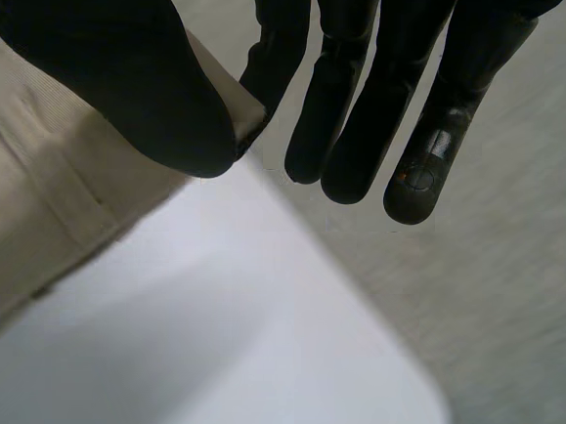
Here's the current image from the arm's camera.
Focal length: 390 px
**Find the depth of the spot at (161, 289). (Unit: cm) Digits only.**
37.2

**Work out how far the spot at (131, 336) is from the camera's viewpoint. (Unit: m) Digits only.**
0.318

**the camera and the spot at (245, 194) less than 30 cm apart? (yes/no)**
no

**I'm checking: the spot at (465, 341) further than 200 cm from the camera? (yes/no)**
no

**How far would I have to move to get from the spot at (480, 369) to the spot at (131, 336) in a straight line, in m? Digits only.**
0.583

